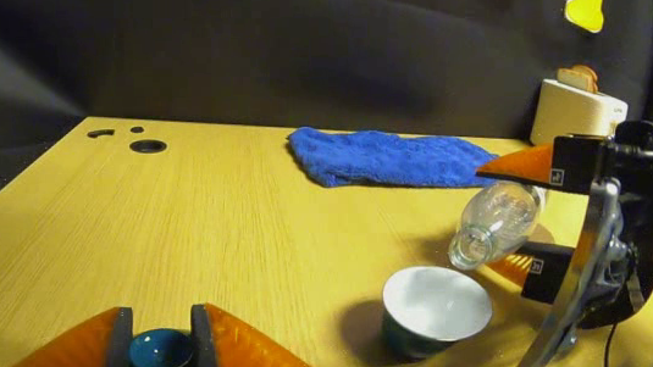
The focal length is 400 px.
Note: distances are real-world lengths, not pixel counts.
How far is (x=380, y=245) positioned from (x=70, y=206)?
32.0 cm

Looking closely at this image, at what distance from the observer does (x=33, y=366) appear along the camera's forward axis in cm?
7.6

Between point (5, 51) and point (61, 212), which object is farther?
point (5, 51)

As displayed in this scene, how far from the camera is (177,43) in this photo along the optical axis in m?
0.515

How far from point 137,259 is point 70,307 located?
82 millimetres

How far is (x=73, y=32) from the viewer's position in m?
0.446

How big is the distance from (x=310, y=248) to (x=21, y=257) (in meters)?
0.258

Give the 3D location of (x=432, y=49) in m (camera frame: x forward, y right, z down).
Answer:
(0.642, 0.208, -0.248)

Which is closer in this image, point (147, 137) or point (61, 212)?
point (61, 212)

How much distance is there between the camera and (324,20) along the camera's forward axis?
55.8 centimetres

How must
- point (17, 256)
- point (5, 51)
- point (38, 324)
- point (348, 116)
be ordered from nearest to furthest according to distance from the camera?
point (38, 324) < point (17, 256) < point (5, 51) < point (348, 116)

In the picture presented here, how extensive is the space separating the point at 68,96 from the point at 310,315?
21.26 inches

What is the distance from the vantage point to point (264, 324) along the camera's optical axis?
263 millimetres

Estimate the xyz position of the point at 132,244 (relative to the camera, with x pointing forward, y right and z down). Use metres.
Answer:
(0.307, -0.165, 0.066)

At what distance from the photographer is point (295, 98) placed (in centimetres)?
63.2

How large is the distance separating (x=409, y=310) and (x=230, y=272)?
15.0cm

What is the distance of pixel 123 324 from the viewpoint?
116mm

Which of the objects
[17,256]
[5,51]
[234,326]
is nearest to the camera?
[234,326]

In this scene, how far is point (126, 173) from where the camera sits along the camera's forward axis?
1.383ft

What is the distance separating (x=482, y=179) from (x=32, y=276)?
0.573 m

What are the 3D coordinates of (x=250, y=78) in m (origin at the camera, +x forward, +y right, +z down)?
(0.589, -0.115, -0.189)

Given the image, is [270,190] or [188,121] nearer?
[270,190]

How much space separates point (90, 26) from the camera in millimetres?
450
